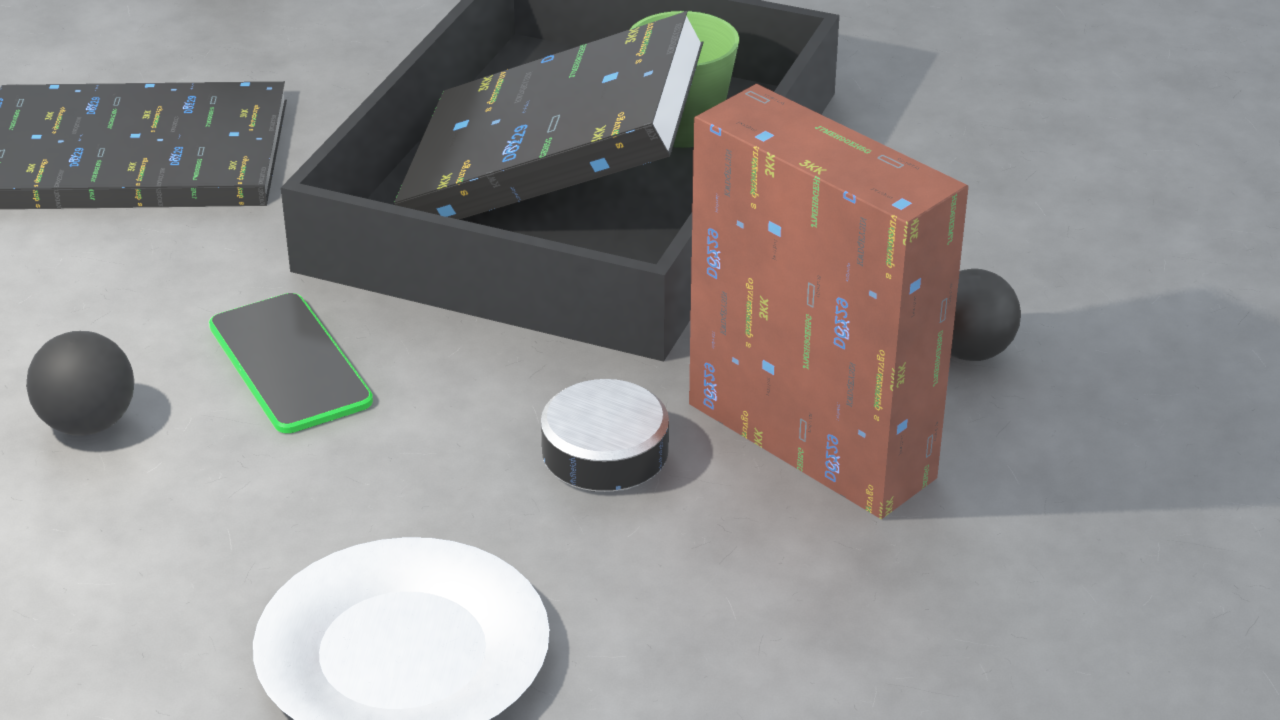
range the ball seen at (80,383) to the surface at (277,567) (m): 0.2
the ball seen at (80,383) depth estimate (m): 1.5
depth to the box seen at (823,295) (m): 1.4
camera-to-can seen at (605,435) distance (m): 1.5
the surface at (311,573) distance to camera (m): 1.4
the surface at (106,132) z-depth (m): 1.8
depth reading for the surface at (1025,317) (m): 1.6
the surface at (277,567) observed depth (m): 1.4
